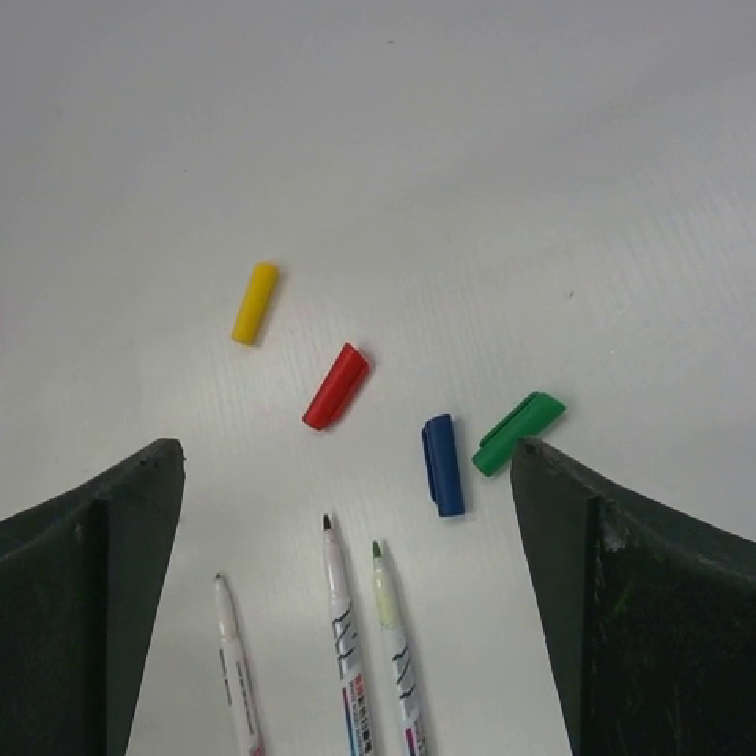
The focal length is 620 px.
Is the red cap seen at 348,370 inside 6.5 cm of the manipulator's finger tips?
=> no
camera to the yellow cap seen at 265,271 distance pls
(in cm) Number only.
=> 30.9
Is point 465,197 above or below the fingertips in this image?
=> above
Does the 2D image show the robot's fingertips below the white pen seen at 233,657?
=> no
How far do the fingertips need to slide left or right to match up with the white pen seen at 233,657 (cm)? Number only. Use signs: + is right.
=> -5.3
